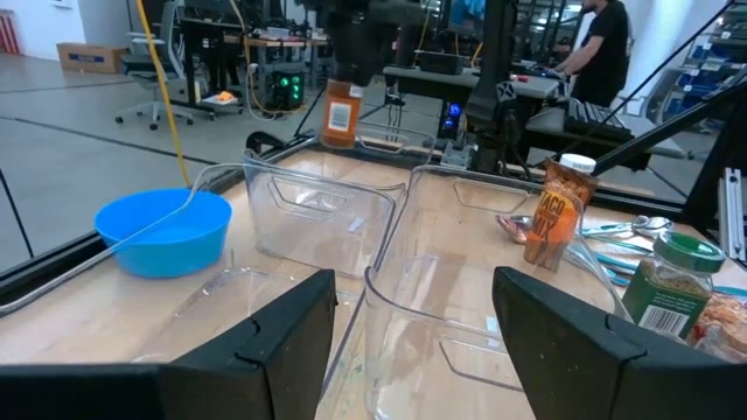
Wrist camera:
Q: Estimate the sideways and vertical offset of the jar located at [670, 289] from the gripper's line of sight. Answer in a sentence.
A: The lateral and vertical move bringing the gripper in line with the jar located at [670, 289] is 225 mm to the right and 105 mm down.
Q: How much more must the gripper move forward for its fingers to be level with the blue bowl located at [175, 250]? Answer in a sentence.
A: The fingertips would draw level with the blue bowl located at [175, 250] after a forward move of 209 mm.
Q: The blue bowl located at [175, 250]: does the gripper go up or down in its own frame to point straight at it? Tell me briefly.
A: It's down in the gripper's frame.
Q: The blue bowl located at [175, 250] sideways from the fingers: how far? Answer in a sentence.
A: Seen from the wrist camera, the blue bowl located at [175, 250] is offset from the fingertips by 192 mm to the left.
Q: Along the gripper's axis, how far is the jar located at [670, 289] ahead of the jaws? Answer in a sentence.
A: The forward distance from the fingertips along the gripper's axis to the jar located at [670, 289] is 166 mm.
